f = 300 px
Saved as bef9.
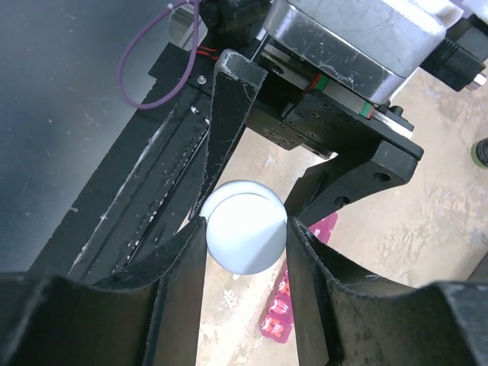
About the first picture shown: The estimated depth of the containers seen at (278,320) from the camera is four hundred sixteen millimetres.
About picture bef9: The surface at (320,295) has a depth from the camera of seventy-four millimetres.
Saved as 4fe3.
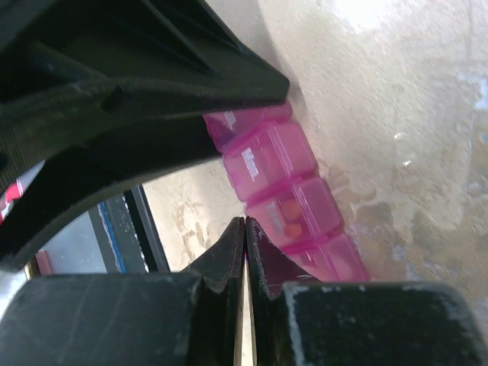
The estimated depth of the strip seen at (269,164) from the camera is one hundred thirty-five millimetres.
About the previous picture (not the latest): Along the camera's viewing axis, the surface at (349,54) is seventy-eight millimetres out.
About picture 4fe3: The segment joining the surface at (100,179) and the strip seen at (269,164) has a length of seventy-two millimetres.
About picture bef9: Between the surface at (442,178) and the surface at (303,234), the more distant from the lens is the surface at (442,178).
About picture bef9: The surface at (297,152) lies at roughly four hundred seventy-eight millimetres from the camera.
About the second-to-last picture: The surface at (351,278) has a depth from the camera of seventy-four millimetres.
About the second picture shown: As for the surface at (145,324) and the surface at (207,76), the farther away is the surface at (207,76).
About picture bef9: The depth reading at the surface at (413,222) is four hundred seventy-two millimetres.
